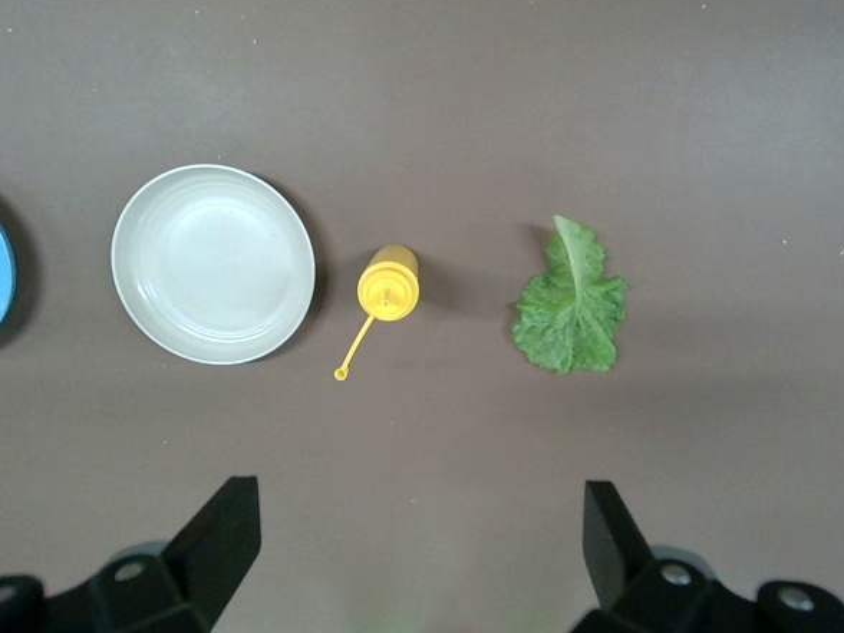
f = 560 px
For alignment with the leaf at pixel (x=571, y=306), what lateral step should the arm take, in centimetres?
12.4 centimetres to the right

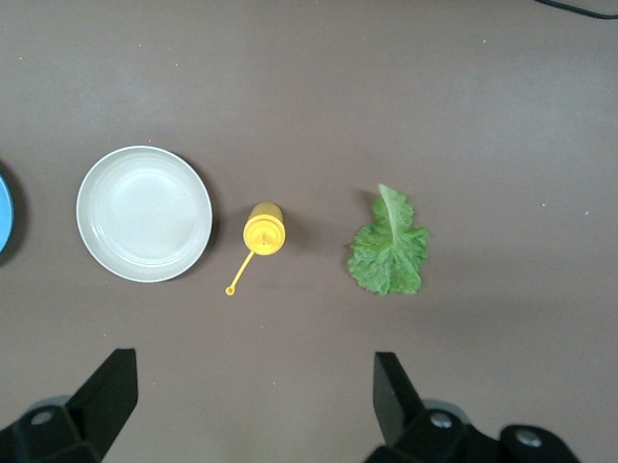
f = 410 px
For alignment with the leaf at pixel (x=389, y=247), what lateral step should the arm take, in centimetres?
16.3 centimetres to the right

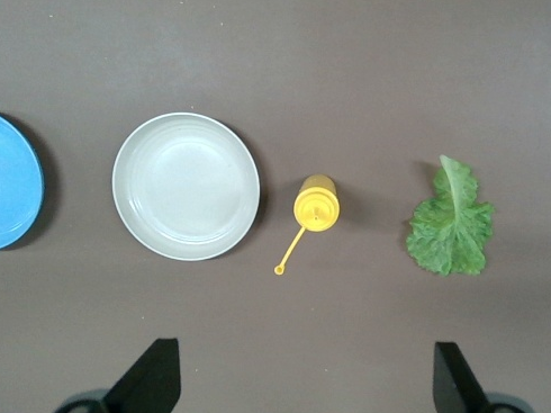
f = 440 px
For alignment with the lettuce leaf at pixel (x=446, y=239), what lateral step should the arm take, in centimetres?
15.9 centimetres to the right

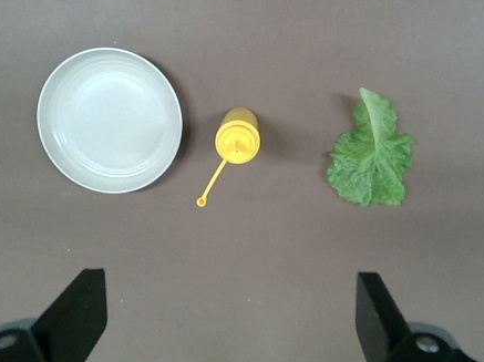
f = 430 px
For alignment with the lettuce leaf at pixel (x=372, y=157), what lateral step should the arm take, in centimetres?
16.2 centimetres to the right

